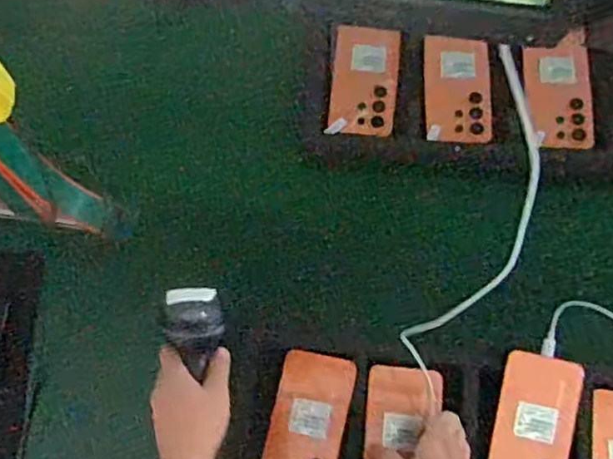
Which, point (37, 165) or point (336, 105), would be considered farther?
point (336, 105)

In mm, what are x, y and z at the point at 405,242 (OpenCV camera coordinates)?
(110, 16, 760)

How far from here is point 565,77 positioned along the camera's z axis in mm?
804

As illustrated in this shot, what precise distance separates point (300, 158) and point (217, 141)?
0.10 metres

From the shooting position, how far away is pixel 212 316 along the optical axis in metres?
0.60

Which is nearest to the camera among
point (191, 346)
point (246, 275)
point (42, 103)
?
point (191, 346)

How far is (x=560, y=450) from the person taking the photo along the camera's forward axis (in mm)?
676

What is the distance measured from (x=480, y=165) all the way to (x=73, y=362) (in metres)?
0.51

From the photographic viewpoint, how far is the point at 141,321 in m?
0.71

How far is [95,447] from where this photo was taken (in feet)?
2.21

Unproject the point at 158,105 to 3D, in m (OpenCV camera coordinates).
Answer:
(-0.167, -0.139, 0.729)

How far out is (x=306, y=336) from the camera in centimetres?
70.7

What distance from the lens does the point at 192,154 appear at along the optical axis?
747 millimetres

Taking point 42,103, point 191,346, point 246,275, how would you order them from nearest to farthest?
point 191,346
point 42,103
point 246,275

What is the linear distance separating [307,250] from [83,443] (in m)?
0.33

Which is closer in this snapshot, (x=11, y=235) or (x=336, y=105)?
(x=11, y=235)

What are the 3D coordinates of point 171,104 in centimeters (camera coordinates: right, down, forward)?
(-15.4, -14.1, 73.6)

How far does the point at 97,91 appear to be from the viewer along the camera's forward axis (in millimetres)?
693

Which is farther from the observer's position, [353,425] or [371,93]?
[371,93]

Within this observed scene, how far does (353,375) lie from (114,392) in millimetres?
261

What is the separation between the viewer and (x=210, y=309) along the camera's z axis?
1.979ft

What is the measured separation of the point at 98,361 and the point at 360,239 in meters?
0.33

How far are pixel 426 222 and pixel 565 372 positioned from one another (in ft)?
0.70
